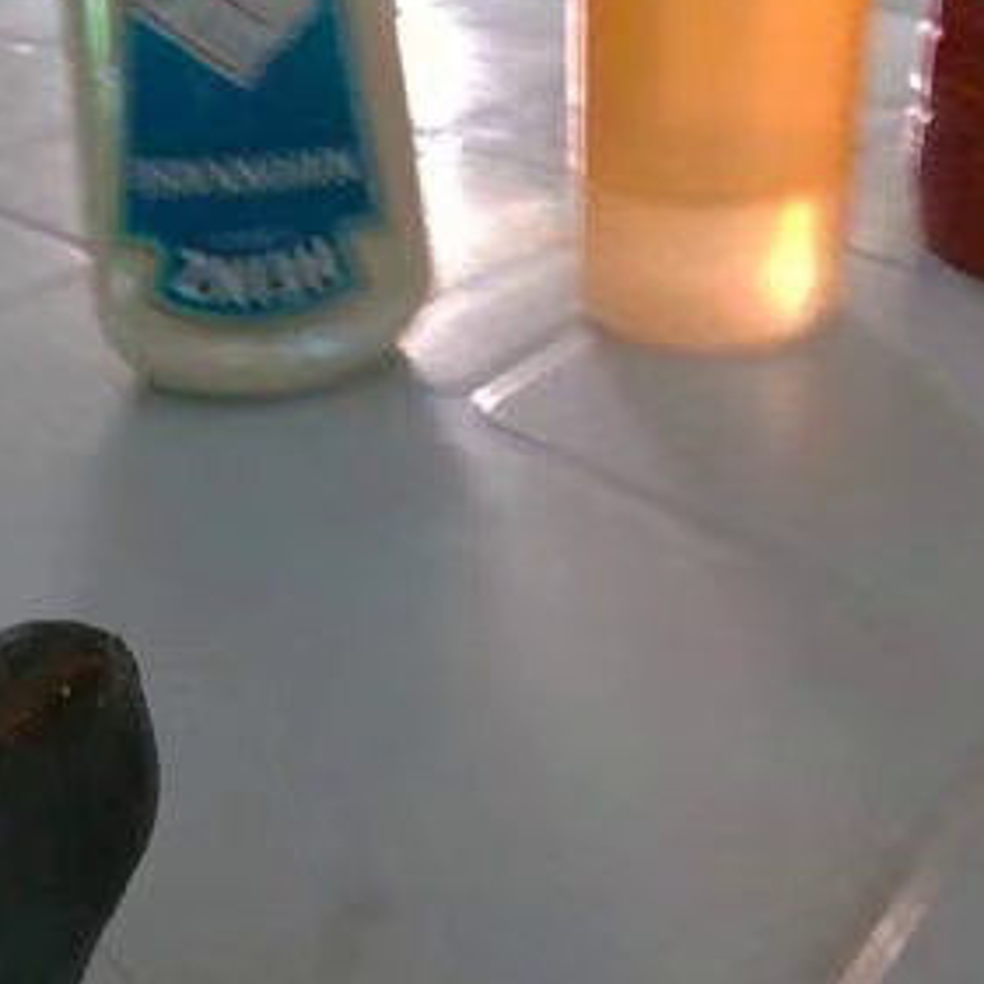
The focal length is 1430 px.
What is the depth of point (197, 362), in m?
0.26
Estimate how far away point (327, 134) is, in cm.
24.2
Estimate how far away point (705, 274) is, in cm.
26.4
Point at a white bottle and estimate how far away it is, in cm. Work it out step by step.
Position in the image: (253, 183)
Edges: (77, 95), (399, 71)
Size in pixels = √((399 − 77)² + (95 − 71)²) = 323 px
Physical size ≈ 5.4 cm
Distance from the camera = focal length × physical size ÷ size in pixels = 1430 × 5.4 ÷ 323 = 23.9 cm
